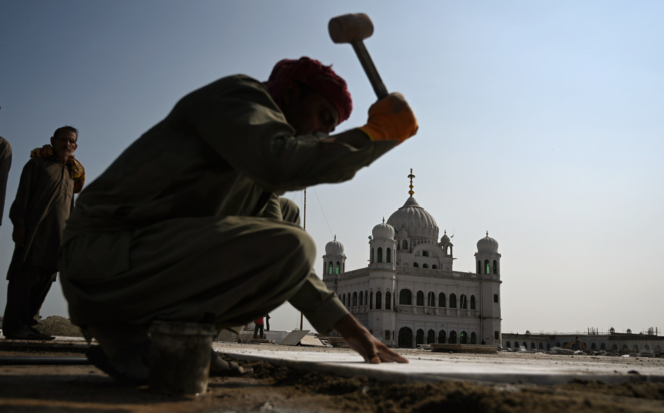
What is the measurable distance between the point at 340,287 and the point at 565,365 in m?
47.7

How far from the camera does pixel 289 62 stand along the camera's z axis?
6.84 feet

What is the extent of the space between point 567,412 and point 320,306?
129cm

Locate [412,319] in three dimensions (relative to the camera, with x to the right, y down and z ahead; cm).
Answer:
(671, 950, 4478)

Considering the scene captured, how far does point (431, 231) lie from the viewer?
53.2 metres

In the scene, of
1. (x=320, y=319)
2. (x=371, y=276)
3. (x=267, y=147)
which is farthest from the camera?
(x=371, y=276)

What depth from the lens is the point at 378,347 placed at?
2412mm

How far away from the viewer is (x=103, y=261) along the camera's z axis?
165cm

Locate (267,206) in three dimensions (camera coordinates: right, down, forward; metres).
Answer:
(-0.28, 0.00, 2.32)

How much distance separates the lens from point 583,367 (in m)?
2.64

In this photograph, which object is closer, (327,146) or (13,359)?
(327,146)

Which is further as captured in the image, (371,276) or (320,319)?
(371,276)

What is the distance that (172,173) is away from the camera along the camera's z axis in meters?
1.75

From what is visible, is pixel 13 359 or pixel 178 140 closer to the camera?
pixel 178 140

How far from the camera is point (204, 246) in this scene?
162cm

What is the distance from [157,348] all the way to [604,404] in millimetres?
1159

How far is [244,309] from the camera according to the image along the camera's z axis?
1.68 metres

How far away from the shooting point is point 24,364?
239 centimetres

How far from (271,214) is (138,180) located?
0.70 m

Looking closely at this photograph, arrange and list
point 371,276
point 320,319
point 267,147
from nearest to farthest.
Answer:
1. point 267,147
2. point 320,319
3. point 371,276

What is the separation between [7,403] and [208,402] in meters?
0.48

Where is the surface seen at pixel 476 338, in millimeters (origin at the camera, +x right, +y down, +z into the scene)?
(12781, 11723, 47250)

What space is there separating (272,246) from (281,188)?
181mm
